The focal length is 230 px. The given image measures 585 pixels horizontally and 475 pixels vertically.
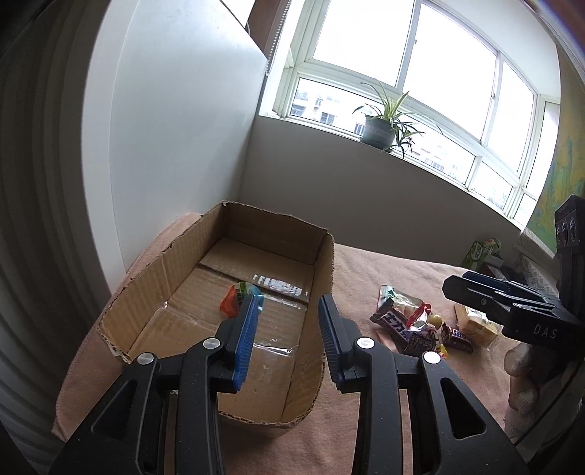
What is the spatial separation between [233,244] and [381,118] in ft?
2.408

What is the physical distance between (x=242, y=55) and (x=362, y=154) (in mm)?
511

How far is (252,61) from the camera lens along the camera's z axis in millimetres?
431

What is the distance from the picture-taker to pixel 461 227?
0.809m

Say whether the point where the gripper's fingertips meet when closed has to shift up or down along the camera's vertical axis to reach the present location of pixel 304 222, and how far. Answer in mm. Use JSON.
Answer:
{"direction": "up", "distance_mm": 63}

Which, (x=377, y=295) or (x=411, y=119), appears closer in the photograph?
(x=377, y=295)

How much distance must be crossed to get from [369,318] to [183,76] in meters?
0.408

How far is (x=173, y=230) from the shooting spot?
317 millimetres

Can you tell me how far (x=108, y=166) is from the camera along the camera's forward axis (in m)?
0.144

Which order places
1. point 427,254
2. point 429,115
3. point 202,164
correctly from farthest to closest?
point 429,115 > point 427,254 > point 202,164

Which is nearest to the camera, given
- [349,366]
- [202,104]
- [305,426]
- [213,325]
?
[349,366]

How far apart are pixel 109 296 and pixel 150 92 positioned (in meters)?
0.223

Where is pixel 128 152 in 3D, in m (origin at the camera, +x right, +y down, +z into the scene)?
(-0.163, -0.091, 0.173)

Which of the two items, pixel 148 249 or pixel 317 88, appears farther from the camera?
pixel 317 88

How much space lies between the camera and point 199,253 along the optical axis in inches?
11.06

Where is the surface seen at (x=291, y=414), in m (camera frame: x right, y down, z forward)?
(0.002, 0.131, 0.135)

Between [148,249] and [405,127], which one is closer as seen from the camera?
[148,249]

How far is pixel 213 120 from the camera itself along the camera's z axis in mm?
370

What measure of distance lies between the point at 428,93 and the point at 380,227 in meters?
1.242

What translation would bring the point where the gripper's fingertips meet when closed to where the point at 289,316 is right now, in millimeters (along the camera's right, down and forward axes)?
(1, 50, 120)

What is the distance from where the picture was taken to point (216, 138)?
42.0 centimetres

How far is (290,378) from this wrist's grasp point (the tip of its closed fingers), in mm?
107

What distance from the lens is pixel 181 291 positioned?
0.240 meters

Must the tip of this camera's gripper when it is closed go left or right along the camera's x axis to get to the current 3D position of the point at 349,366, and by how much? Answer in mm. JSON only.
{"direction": "right", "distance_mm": 22}

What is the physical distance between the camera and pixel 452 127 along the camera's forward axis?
1195 millimetres

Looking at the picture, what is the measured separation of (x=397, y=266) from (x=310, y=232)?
0.212 metres

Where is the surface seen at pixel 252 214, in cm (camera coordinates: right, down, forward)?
(-5.3, -4.1, 32.5)
